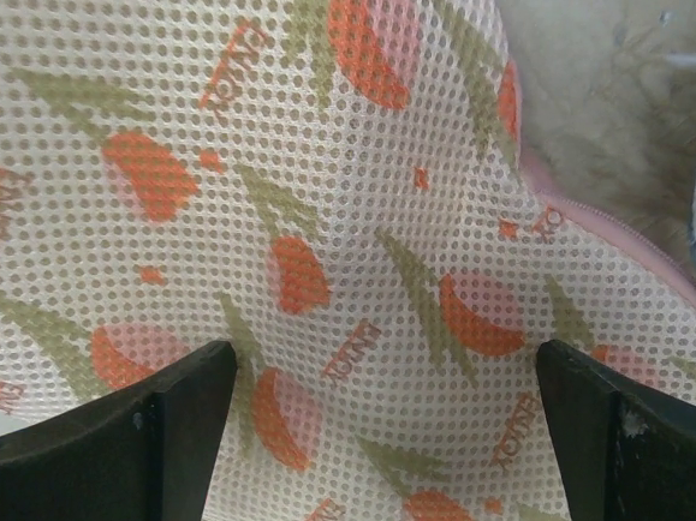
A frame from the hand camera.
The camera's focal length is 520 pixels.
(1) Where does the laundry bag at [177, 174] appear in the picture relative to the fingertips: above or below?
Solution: above
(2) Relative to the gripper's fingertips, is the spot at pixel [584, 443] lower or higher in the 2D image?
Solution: lower
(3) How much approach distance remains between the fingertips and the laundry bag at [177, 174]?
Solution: around 0.02m
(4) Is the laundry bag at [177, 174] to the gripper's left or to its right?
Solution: left
